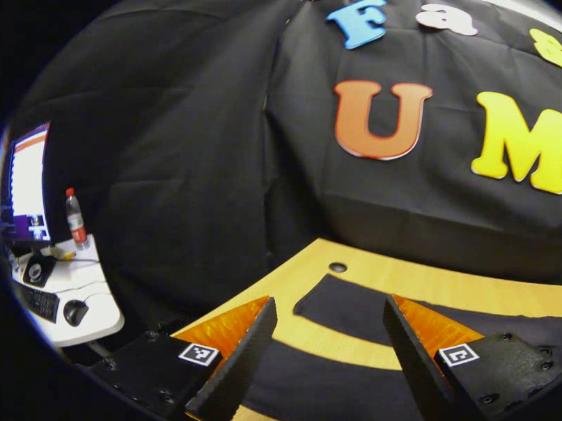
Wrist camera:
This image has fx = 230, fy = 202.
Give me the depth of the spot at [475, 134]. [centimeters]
42.1cm.
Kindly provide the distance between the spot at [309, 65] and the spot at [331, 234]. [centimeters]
74.2cm.
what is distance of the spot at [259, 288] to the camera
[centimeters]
46.8cm.
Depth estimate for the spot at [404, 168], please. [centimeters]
57.6cm.
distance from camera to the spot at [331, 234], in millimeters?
793mm.
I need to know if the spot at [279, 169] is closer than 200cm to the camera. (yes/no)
Yes.
